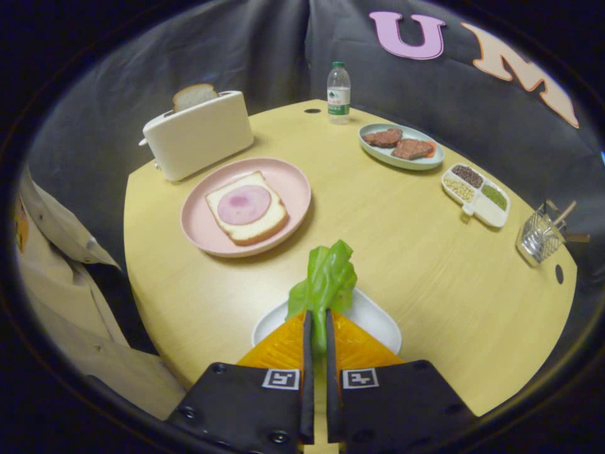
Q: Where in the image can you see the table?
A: column 418, row 265
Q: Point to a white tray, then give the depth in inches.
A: column 380, row 321, 8 inches
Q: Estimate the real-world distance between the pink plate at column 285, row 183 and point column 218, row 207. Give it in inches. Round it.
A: around 5 inches
